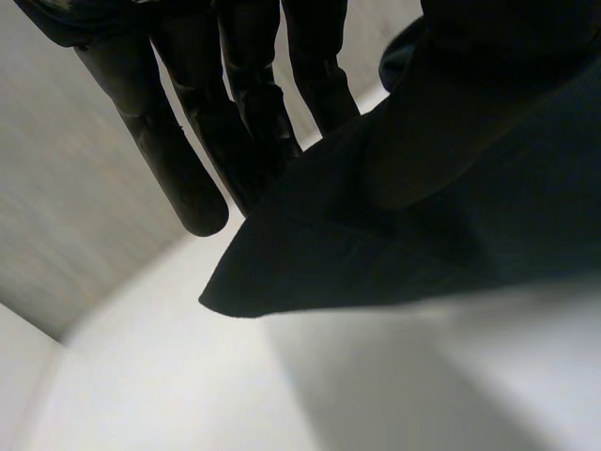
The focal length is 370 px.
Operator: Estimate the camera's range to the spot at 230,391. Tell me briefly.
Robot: Depth: 27.9 cm.
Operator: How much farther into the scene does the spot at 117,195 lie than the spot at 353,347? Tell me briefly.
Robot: I'd say 34.3 cm.
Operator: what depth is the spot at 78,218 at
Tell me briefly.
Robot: It's roughly 57.8 cm from the lens.
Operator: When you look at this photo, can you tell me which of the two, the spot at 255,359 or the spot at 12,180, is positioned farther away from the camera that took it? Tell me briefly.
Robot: The spot at 12,180.
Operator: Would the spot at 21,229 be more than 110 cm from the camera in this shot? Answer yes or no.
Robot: No.
